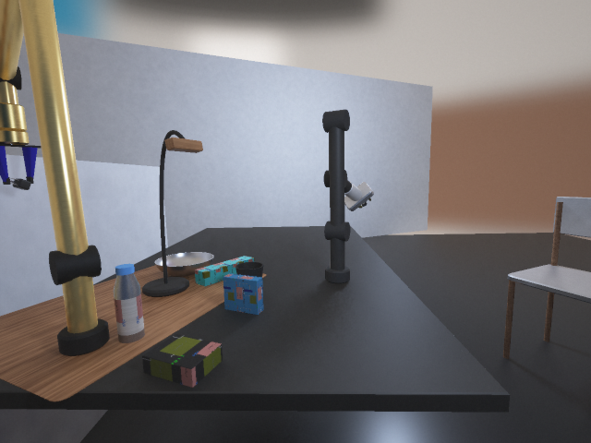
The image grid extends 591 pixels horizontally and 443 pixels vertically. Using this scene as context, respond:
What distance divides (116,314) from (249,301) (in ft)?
0.817

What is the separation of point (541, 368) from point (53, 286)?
2202 mm

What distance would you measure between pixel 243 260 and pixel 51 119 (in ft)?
1.923

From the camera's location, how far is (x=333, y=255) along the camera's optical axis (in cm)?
84.5

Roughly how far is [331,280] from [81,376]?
22.60 inches

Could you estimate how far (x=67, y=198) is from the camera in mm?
502

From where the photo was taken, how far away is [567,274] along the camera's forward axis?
1.569 metres

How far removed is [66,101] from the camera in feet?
1.665

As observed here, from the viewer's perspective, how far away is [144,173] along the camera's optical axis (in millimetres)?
1659

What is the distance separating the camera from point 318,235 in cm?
155.0

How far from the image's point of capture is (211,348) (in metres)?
0.477

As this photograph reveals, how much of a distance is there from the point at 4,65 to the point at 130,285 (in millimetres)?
647

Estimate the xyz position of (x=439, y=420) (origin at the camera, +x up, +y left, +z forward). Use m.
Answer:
(-0.804, -0.580, 1.230)

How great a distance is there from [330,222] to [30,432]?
3.759 feet

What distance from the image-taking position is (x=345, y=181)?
0.931 metres

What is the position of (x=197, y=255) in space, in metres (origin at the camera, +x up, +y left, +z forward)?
(-0.116, 0.339, 1.049)

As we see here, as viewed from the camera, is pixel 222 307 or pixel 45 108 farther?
pixel 222 307

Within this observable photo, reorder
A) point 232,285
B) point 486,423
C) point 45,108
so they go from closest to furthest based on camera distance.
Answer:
point 45,108 < point 232,285 < point 486,423

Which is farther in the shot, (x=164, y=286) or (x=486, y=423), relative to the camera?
(x=486, y=423)

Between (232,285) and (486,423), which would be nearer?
(232,285)

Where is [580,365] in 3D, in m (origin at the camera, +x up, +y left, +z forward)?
(-0.738, -1.464, 1.564)

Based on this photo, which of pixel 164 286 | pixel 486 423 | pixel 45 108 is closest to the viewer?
pixel 45 108

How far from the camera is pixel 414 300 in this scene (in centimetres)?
71.7
